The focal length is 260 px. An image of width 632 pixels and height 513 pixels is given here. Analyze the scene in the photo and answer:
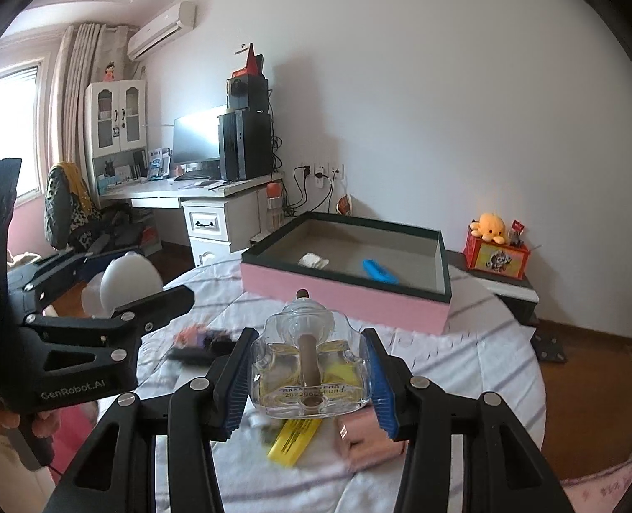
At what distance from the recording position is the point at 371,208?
1393 millimetres

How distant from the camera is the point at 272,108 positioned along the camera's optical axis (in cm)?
136.0

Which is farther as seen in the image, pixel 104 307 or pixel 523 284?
pixel 523 284

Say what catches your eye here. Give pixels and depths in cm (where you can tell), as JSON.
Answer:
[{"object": "pink block", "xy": [367, 440], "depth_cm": 13.8}, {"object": "red box", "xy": [497, 247], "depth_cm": 99.9}, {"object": "clear glass bottle", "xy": [308, 368]}, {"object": "white striped cloth", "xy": [459, 360], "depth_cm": 23.6}, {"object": "yellow packet", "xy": [296, 440], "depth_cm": 15.9}]

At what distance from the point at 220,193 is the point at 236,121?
16.04 inches

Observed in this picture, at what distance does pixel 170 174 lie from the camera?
1.792m

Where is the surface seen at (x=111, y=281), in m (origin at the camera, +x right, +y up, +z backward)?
(-0.115, -0.012, -0.111)

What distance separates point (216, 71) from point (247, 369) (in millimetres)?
1992

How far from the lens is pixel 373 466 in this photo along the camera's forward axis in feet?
0.467

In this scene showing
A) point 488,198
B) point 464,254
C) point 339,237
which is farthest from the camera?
point 464,254

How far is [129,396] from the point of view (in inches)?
2.30

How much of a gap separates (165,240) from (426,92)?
2.482m

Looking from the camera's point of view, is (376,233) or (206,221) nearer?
(376,233)

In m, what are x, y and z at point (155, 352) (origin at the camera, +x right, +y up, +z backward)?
(-0.183, -0.108, -0.238)

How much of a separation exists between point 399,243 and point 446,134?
3.216ft

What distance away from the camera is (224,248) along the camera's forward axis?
1.187 metres

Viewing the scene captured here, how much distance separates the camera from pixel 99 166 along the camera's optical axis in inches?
60.52

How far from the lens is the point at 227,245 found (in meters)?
1.168
